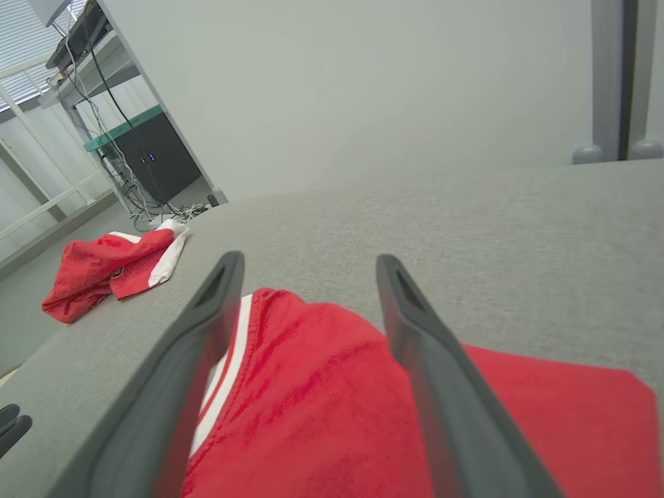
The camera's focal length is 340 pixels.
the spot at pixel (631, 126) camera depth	48 cm
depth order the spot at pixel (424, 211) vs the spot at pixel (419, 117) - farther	the spot at pixel (419, 117)
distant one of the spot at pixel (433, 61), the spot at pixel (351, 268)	the spot at pixel (433, 61)
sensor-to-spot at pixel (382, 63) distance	59 cm
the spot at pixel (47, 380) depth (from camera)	32 cm
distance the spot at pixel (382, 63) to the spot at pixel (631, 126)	39 cm
